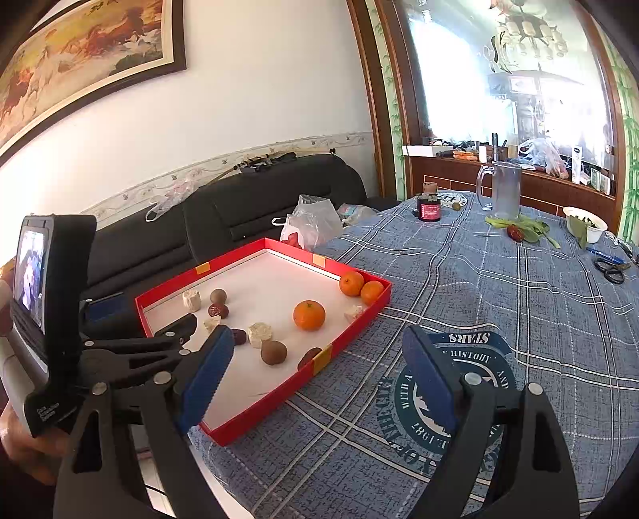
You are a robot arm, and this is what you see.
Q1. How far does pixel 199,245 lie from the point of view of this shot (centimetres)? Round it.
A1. 101

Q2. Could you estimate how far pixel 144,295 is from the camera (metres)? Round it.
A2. 0.30

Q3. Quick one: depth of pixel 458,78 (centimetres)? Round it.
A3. 93

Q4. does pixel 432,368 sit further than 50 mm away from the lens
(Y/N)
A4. Y

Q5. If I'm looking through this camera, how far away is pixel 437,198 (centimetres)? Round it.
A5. 52

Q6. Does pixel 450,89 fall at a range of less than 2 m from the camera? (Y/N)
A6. Y

